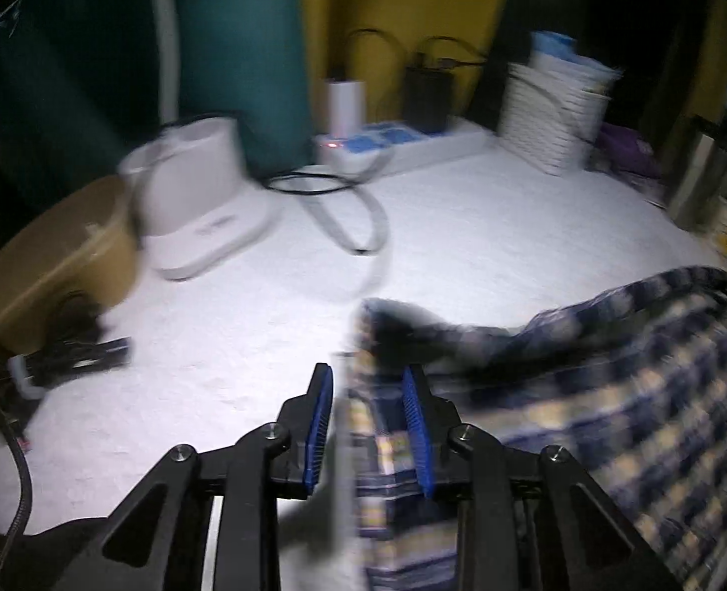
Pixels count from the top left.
Q1. Which of these is closer to the viewer: the point at 452,356 or the point at 368,71?
A1. the point at 452,356

Q2. Need the farther of the pants @ 620,405 and the point at 444,468 from the camera.
A2. the pants @ 620,405

Q3. Estimate the camera's range to the white textured cloth @ 250,345. [cm]
A3. approx. 15.8 cm

Q4. What distance separates the point at 376,400 from the camera (cm)?
A4. approx. 13.2 cm

Q5. If I'm looking through this camera, how far away is the point at 309,273 (cm)?
A5. approx. 19.1 cm

